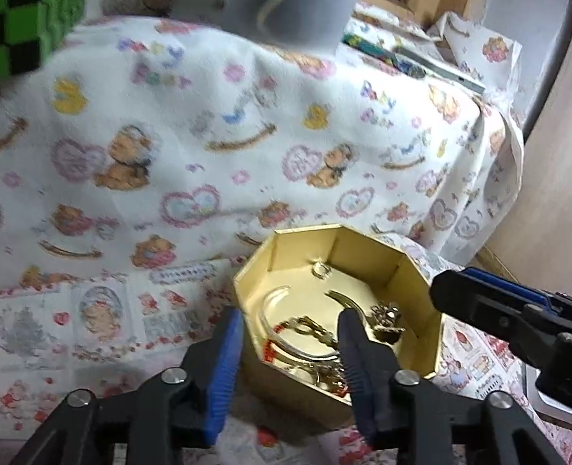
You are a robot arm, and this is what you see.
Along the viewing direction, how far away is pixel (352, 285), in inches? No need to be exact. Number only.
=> 9
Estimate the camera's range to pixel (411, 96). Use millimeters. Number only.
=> 190
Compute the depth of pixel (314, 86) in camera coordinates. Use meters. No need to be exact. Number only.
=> 0.16
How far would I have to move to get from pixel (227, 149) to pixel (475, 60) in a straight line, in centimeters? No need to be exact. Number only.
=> 31
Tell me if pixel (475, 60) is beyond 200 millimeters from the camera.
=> Yes
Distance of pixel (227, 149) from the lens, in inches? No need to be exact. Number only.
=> 7
